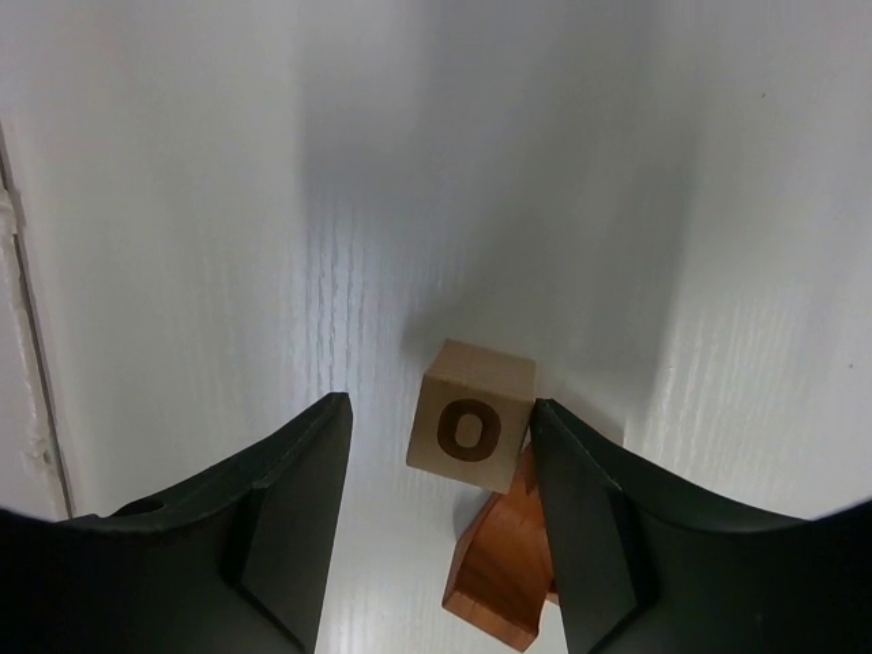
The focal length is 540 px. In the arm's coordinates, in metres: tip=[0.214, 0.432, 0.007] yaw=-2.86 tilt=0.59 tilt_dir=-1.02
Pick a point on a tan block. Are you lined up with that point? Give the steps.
Tan block: at (477, 395)
Spot straight below the gripper: (436, 411)
Gap right in the image ≈ 0.011 m
Gap up in the image ≈ 0.007 m
Image right, in the arm's axes = (cos(yaw), sin(yaw)) = (cos(-2.86), sin(-2.86)) = (-0.961, -0.278)
Image up, in the arm's axes = (-sin(yaw), cos(yaw)) = (0.278, -0.961)
Move = gap right × image right + gap up × image up = 0.011 × (-0.961, -0.278) + 0.007 × (0.278, -0.961) = (-0.009, -0.010) m
Target = tip + move = (0.214, 0.432) + (-0.009, -0.010) = (0.205, 0.422) m
Distance to move = √((-0.009)² + (-0.010)²) = 0.013 m
Lined up (within 0.02 m)? 0.013 < 0.02, so yes
